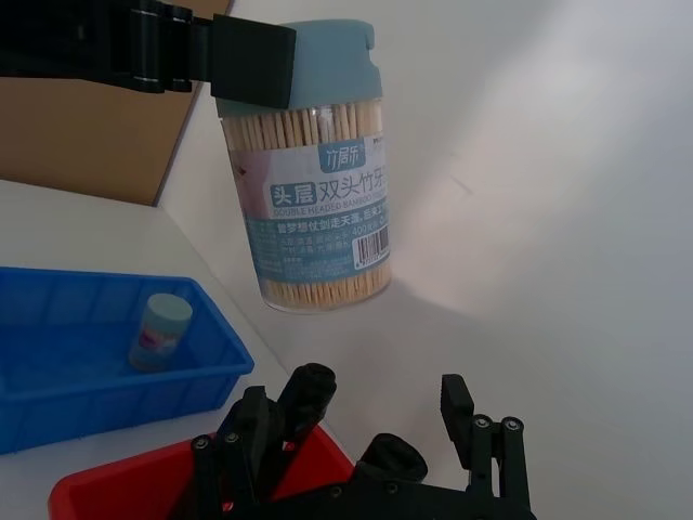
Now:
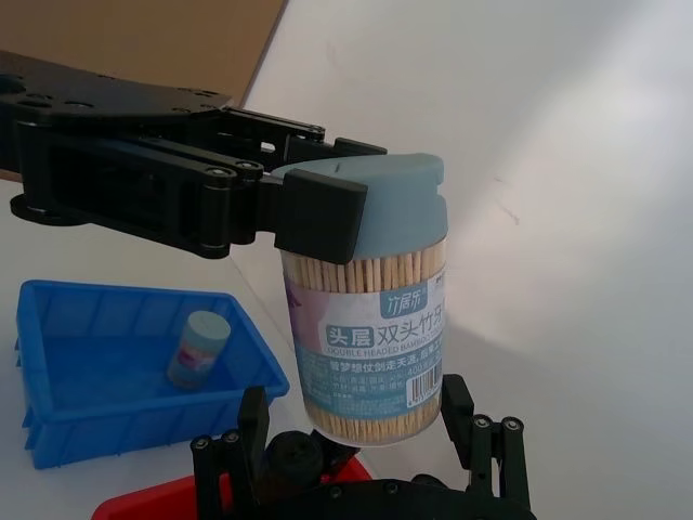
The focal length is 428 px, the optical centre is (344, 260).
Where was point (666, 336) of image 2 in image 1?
[604, 293]
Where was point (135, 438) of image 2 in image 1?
[97, 419]
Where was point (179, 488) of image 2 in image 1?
[143, 461]
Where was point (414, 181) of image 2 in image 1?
moved
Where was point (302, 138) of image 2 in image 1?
moved
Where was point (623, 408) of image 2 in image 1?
[568, 363]
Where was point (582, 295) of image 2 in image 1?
[529, 260]
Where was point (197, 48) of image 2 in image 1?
hidden
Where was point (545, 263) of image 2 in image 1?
[495, 232]
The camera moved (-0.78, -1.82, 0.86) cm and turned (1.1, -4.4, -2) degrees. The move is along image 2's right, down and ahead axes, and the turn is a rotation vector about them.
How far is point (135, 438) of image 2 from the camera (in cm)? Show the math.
Same point in image 1: (97, 419)
Lens distortion: small
Corrected for the turn = (97, 419) rotated by (-1.1, 4.4, 2) degrees = (132, 414)
Disparity in y = 414 - 438 = -24 px
Pixels from centre = 414 - 260 = 154 px
Depth = (focal length * move down - pixels from centre * move ahead) / disparity = (428 * (-1.82) - 154 * 0.86) / (-24) = (-778.96 - 132.44) / (-24) = -911.4 / (-24) = 38.0 cm
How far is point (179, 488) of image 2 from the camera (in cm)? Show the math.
Same point in image 1: (143, 461)
Lens distortion: small
Corrected for the turn = (143, 461) rotated by (-1.1, 4.4, 2) degrees = (173, 458)
Disparity in y = 458 - 488 = -30 px
Pixels from centre = 458 - 260 = 198 px
Depth = (focal length * move down - pixels from centre * move ahead) / disparity = (428 * (-1.82) - 198 * 0.86) / (-30) = (-778.96 - 170.28) / (-30) = -949.24 / (-30) = 31.6 cm
